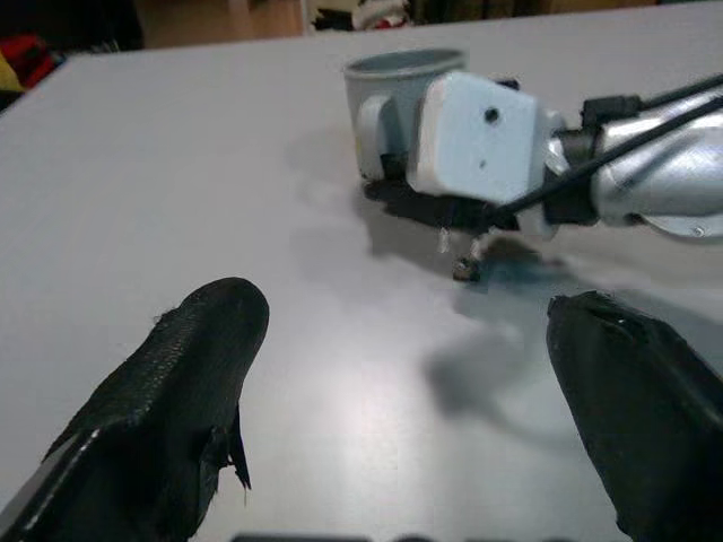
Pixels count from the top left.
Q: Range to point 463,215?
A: 200 millimeters
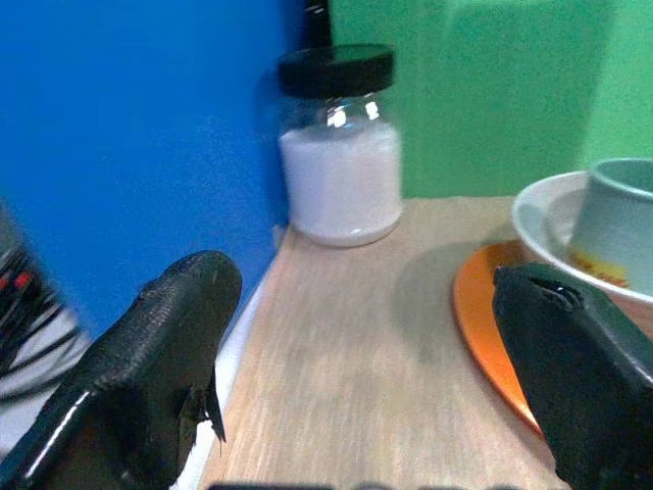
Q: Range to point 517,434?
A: 209 millimeters
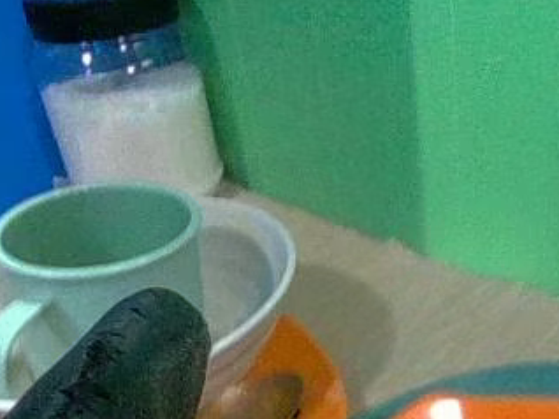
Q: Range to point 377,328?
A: 367 millimeters
